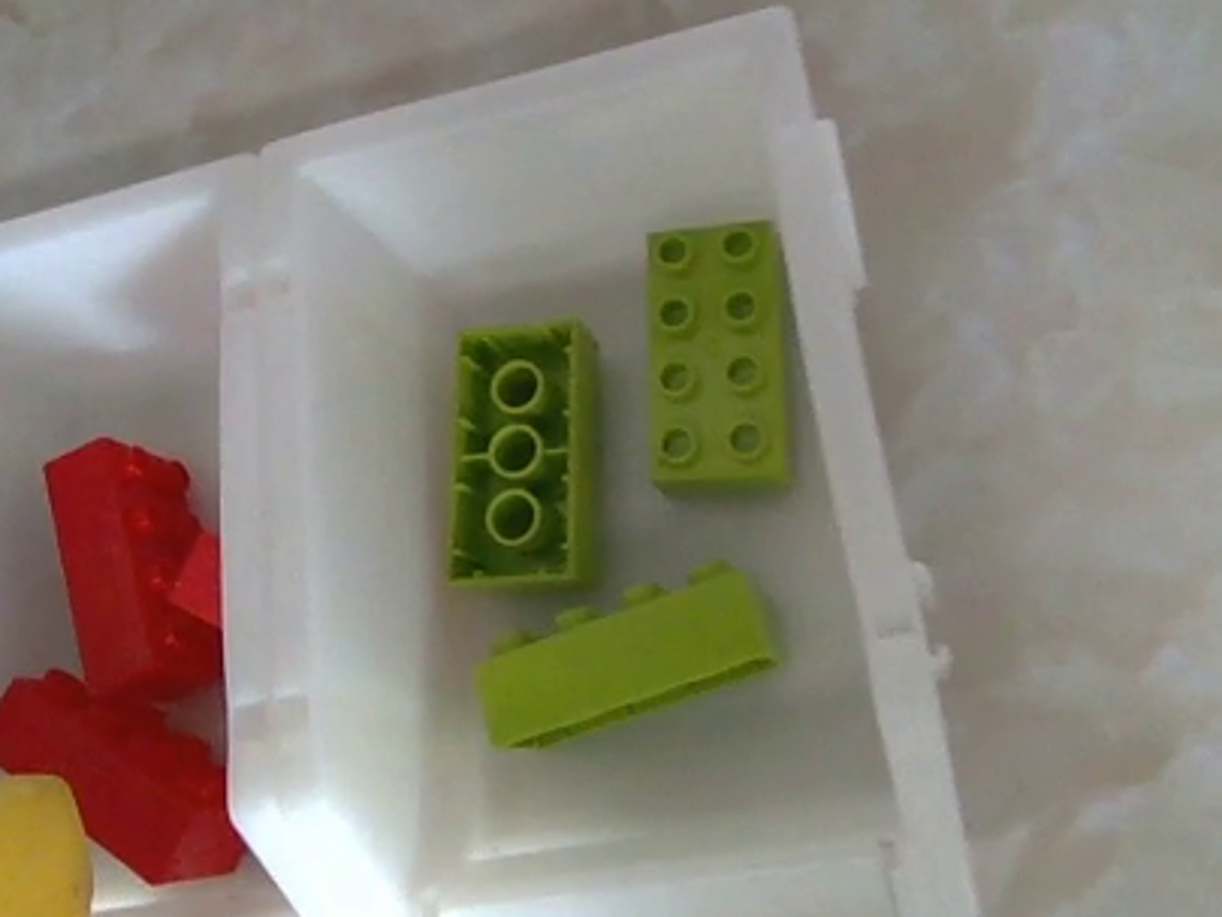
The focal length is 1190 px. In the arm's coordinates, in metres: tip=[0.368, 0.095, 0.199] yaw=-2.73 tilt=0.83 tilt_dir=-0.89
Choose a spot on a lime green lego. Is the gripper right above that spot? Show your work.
Lime green lego: pixel (635, 662)
Going straight down, the gripper lands at: (877, 822)
Error right in the picture ~ -0.049 m
Error up in the picture ~ 0.032 m
Picture right, in the arm's axes = (cos(yaw), sin(yaw)) = (cos(-2.73), sin(-2.73)) = (-0.916, -0.400)
Picture up, in the arm's axes = (-sin(yaw), cos(yaw)) = (0.400, -0.916)
Move = error right * picture right + error up * picture up = -0.049 * (-0.916, -0.400) + 0.032 * (0.400, -0.916) = (0.058, -0.010) m
Goal = tip + move = (0.368, 0.095) + (0.058, -0.010) = (0.426, 0.085) m
Distance to move = sqrt(0.058**2 + (-0.010)**2) = 0.059 m
Lined up (within 0.02 m)? 0.059 >= 0.02, so no
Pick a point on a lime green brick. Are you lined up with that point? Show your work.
Lime green brick: pixel (719, 408)
Going straight down, the gripper lands at: (877, 822)
Error right in the picture ~ -0.032 m
Error up in the picture ~ 0.091 m
Picture right, in the arm's axes = (cos(yaw), sin(yaw)) = (cos(-2.73), sin(-2.73)) = (-0.916, -0.400)
Picture up, in the arm's axes = (-sin(yaw), cos(yaw)) = (0.400, -0.916)
Move = error right * picture right + error up * picture up = -0.032 * (-0.916, -0.400) + 0.091 * (0.400, -0.916) = (0.066, -0.071) m
Goal = tip + move = (0.368, 0.095) + (0.066, -0.071) = (0.434, 0.024) m
Distance to move = sqrt(0.066**2 + (-0.071)**2) = 0.097 m
Lined up (within 0.02 m)? 0.097 >= 0.02, so no
